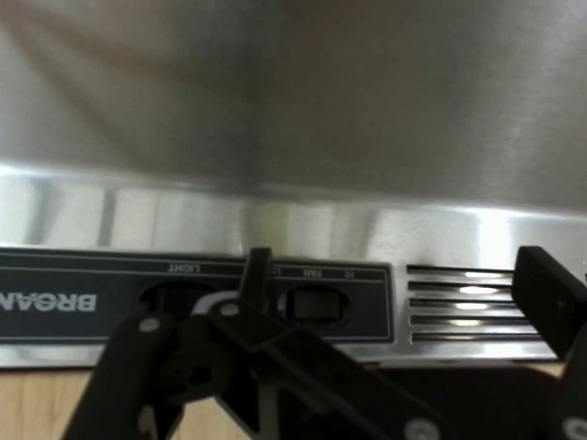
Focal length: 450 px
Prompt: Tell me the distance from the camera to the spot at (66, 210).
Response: 154 mm

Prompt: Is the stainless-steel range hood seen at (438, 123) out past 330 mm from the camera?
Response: No

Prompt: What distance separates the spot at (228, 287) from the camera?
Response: 160 mm

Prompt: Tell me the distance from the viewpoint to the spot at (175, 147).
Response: 152 mm

